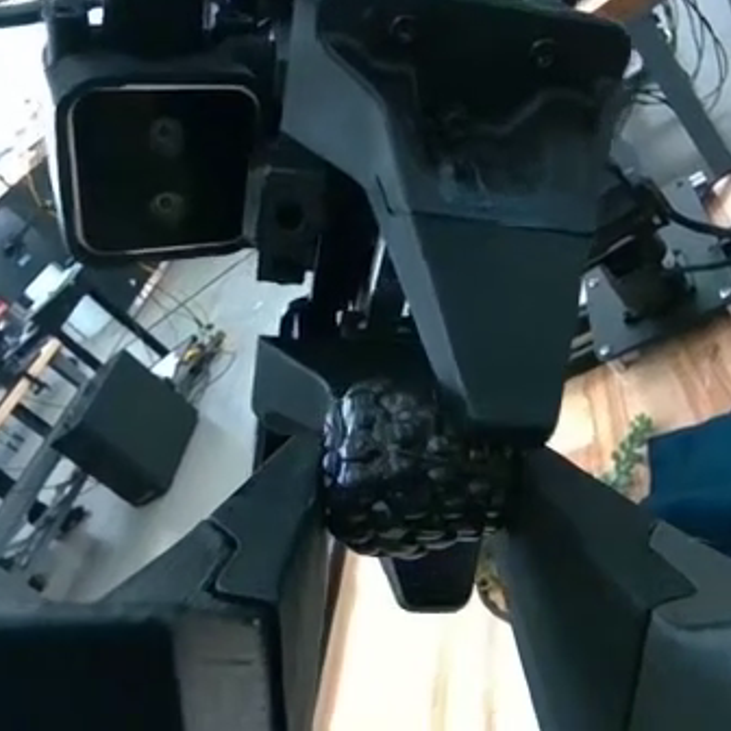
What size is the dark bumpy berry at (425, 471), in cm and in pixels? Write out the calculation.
Real size: about 2.4 cm
Endpoints: (322, 466), (512, 476)
Size in the image = sqrt((512 - 322)^2 + (476 - 466)^2) = 190 px
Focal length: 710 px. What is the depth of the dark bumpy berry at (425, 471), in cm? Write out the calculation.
Distance from the camera = focal length * real size / size in the image = 710 * 2.4 / 190 = 9.0 cm
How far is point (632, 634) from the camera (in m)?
0.06
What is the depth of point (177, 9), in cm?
15.1
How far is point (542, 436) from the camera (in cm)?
8.5
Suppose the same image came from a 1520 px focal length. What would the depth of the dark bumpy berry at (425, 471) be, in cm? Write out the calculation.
Distance from the camera = focal length * real size / size in the image = 1520 * 2.4 / 190 = 19.2 cm
